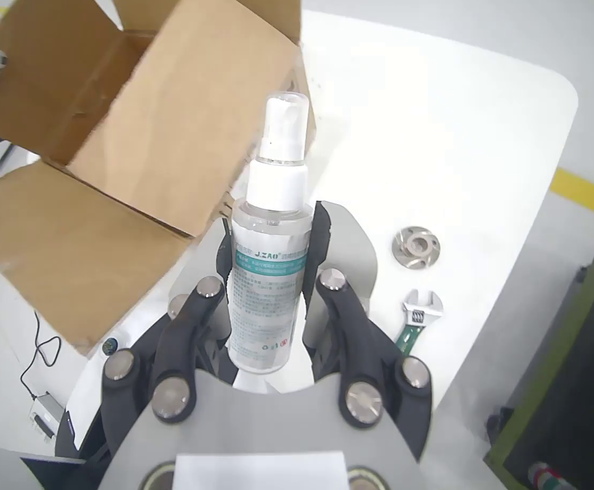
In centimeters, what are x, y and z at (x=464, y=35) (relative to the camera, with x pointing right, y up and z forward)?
(75.2, 92.4, 105.6)

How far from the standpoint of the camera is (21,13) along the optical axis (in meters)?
0.218

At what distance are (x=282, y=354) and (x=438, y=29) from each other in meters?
1.558

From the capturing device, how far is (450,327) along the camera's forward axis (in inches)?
12.85

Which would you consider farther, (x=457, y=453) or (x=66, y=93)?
(x=457, y=453)

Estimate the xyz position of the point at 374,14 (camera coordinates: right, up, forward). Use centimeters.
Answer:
(39.3, 114.9, 116.8)

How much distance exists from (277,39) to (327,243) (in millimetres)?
262

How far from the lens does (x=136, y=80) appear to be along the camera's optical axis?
0.646ft

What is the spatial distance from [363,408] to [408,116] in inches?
17.02

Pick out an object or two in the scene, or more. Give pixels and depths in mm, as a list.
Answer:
- spray bottle (276, 208): 107 mm

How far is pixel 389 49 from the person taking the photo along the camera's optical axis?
16.39 inches

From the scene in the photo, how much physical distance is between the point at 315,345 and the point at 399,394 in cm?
2.9

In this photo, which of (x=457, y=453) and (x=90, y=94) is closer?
(x=90, y=94)

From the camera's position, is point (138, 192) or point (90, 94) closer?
point (138, 192)

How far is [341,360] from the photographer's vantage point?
0.069 metres

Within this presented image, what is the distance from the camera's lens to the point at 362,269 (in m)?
0.089

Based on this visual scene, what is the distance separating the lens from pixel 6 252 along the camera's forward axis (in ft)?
0.705

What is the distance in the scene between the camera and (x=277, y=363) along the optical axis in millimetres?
141
